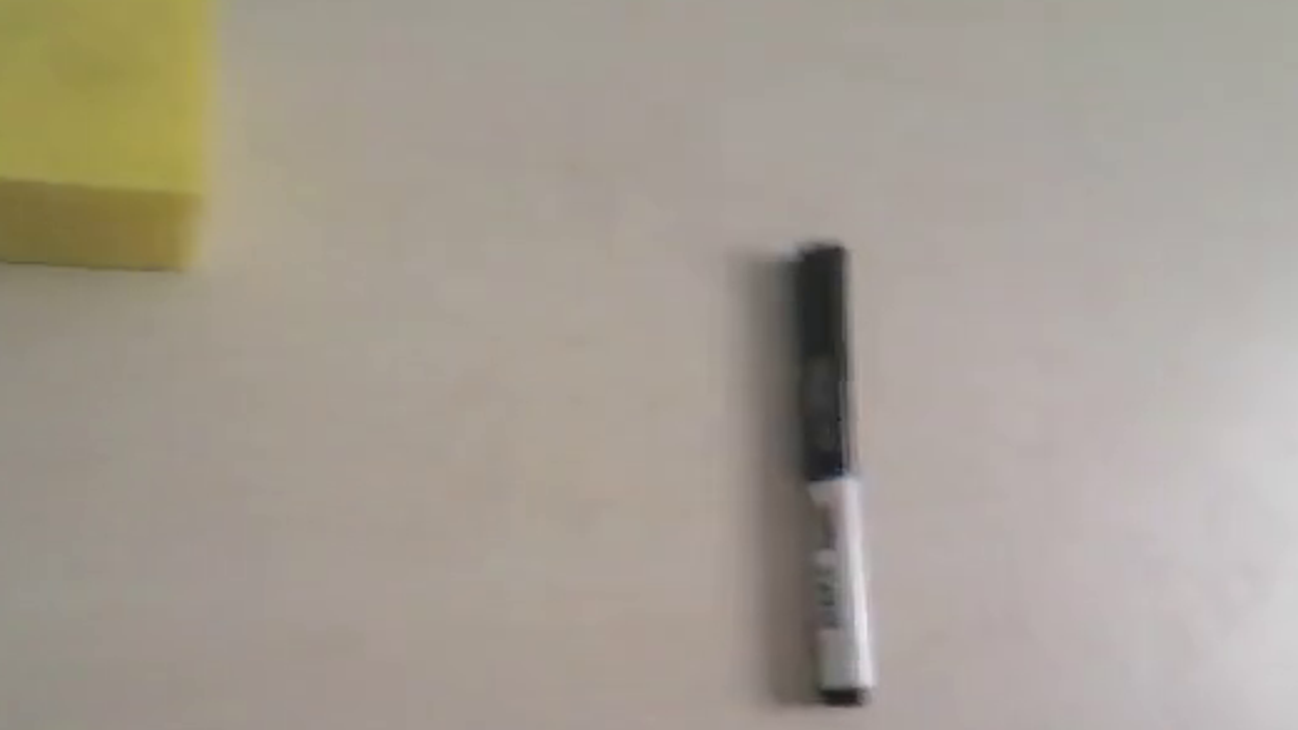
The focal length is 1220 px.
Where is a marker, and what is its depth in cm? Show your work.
Location: (845, 668)
Edge pixels: (817, 245), (848, 705)
Size in the image = sqrt((848 - 817)**2 + (705 - 245)**2) = 461 px
True size ~ 14.1 cm
Depth = focal length * true size / size in the image = 1220 * 14.1 / 461 = 37.3 cm
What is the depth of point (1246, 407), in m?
0.44
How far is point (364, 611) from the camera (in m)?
0.33
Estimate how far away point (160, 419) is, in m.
0.32
